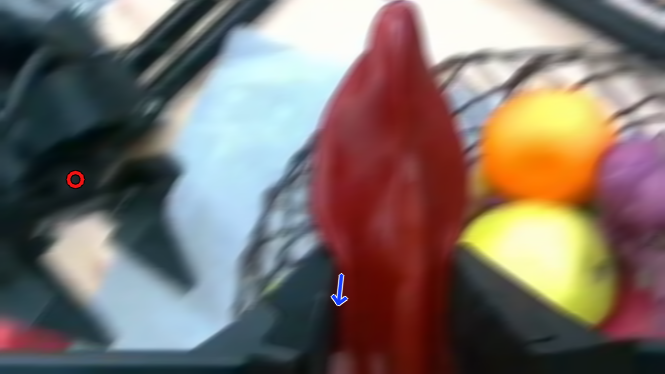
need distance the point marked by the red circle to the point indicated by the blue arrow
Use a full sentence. The direct distance between the point marked by the red circle and the point indicated by the blue arrow works out to 22 cm.
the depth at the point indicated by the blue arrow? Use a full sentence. The z-distance from the camera to the point indicated by the blue arrow is 10 cm.
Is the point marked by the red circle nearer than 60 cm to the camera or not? yes
